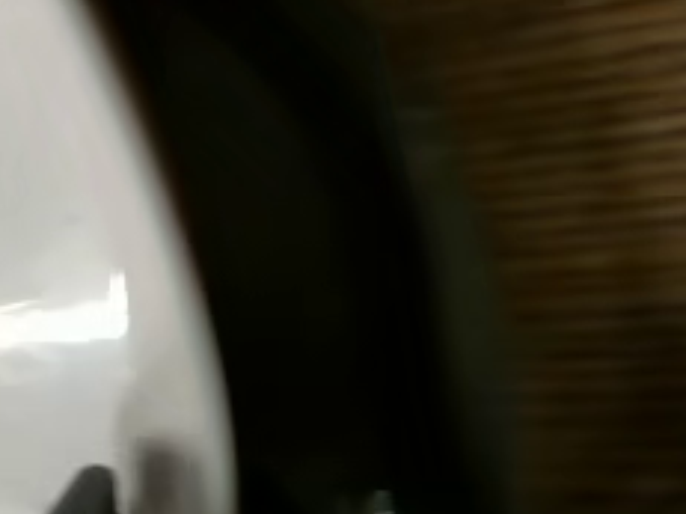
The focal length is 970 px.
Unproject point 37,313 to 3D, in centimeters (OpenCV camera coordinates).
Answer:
(-3.2, 0.6, 9.9)

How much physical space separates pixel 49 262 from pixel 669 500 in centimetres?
6.5

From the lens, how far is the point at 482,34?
0.090 metres

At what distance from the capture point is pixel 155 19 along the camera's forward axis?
9.3 centimetres

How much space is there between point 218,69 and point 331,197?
17 mm

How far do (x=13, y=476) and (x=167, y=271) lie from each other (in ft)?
0.104

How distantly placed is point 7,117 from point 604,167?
0.057 metres

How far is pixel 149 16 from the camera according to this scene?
0.093 m

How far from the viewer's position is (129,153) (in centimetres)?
9.4

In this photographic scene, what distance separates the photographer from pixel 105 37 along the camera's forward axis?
3.66 inches

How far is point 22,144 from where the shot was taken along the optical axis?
0.093 meters

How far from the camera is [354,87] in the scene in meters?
0.093

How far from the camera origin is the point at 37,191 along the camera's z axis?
94 millimetres

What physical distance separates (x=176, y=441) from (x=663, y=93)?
0.058 meters

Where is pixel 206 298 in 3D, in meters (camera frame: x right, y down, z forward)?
(-0.015, 0.004, 0.101)

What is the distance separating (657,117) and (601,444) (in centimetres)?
3.2

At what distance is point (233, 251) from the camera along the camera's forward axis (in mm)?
100

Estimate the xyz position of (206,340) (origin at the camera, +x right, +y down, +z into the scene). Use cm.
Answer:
(-1.5, 0.9, 10.1)
